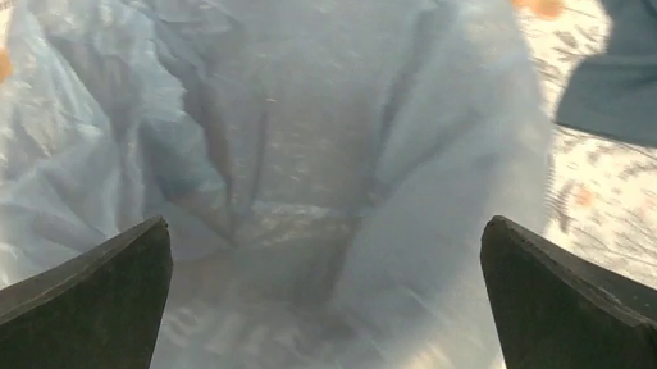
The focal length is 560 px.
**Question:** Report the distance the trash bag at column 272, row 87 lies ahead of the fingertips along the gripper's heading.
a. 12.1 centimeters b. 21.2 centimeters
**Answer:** b.

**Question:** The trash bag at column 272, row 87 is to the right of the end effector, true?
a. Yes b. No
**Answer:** b.

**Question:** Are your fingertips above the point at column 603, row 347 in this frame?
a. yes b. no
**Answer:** a.

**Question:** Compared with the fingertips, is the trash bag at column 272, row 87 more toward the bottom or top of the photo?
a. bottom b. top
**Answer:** b.

